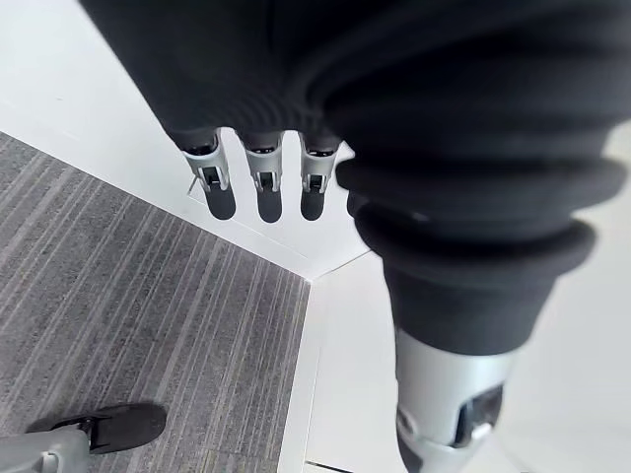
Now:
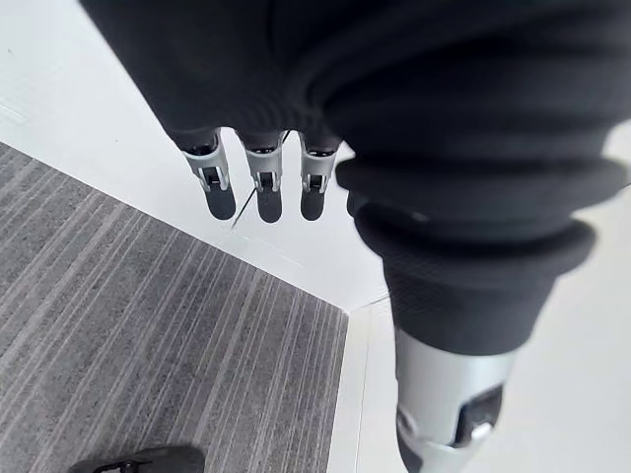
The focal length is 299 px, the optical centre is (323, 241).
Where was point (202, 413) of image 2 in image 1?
[163, 374]
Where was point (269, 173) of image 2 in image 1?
on the gripper
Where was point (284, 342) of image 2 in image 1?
[246, 308]
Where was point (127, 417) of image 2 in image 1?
[86, 378]
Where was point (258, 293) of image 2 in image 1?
[219, 261]
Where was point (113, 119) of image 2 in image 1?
[53, 75]
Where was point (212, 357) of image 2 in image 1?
[172, 321]
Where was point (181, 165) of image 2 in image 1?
[129, 126]
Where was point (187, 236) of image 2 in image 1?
[143, 203]
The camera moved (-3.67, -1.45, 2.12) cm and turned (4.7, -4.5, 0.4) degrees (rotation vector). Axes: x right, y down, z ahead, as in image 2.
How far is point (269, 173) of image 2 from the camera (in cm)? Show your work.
In image 1: it moves with the camera, so can't triangulate
Depth by eye ≈ 16.7 cm
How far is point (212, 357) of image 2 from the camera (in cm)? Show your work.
In image 1: (172, 321)
Lens distortion: small
Corrected for the turn = (172, 321) rotated by (-4.7, 4.5, -0.4) degrees = (198, 346)
Shift in x = 198 - 212 = -14 px
Pixels from centre = 198 - 323 = -125 px
Depth = (focal length × move right - pixels from centre × move ahead) / shift = (299 × (-3.67) - (-125) × 2.12) / (-14) = (-1097.33 - (-265)) / (-14) = -832.33 / (-14) = 59.5 cm
